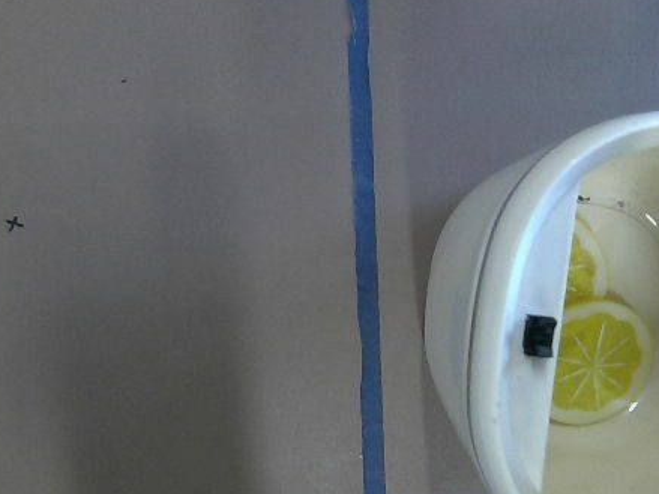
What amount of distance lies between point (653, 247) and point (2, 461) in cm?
32.5

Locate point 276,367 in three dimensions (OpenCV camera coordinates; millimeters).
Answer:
(-25, 57, 329)

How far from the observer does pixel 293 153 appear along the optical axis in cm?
32.7

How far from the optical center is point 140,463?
329 mm

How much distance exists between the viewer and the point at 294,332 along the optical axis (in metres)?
0.33

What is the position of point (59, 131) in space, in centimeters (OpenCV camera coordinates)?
(-12.8, -5.5, 32.4)

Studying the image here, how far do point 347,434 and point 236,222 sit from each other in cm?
11.4

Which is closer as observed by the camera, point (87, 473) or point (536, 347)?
point (536, 347)

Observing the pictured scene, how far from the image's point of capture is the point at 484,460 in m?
0.20

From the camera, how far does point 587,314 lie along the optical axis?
0.32 metres

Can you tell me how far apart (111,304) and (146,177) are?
6.3 centimetres

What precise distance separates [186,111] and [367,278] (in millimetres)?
116

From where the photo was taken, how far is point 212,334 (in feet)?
1.08

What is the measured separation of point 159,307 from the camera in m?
0.33

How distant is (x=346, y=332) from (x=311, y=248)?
0.04 metres

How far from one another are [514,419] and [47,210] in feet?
0.77

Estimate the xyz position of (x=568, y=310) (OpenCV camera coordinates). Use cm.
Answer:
(10.8, 2.9, 32.1)

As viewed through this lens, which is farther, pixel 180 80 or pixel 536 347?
pixel 180 80

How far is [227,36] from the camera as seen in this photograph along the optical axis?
0.33 meters

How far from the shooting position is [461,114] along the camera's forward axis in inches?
12.91
